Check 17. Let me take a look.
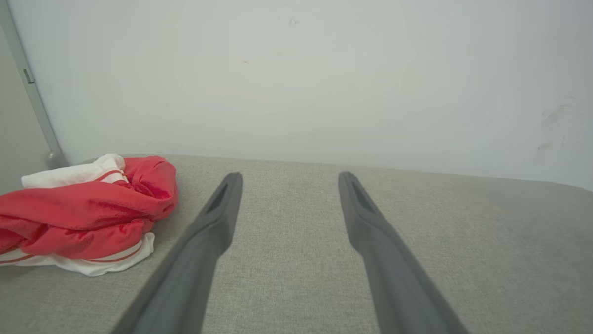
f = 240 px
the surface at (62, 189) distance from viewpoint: 21.5 cm
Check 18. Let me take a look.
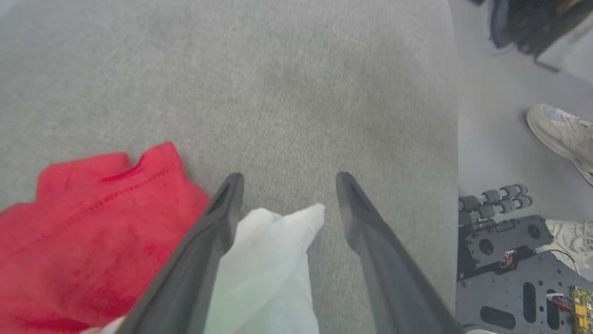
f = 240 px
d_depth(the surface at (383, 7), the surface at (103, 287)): 15.7 cm
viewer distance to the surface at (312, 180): 17.6 cm
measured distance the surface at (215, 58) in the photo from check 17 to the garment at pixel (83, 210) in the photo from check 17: 47.1 cm
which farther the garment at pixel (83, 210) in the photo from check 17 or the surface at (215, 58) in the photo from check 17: the surface at (215, 58) in the photo from check 17
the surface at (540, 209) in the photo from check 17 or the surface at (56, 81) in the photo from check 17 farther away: the surface at (56, 81) in the photo from check 17
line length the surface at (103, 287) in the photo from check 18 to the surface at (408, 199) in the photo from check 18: 19.4 cm
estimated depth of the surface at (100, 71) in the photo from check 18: 19.4 cm
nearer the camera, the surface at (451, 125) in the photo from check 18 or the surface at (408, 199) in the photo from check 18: the surface at (408, 199) in the photo from check 18
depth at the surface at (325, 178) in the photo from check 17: 42.2 cm
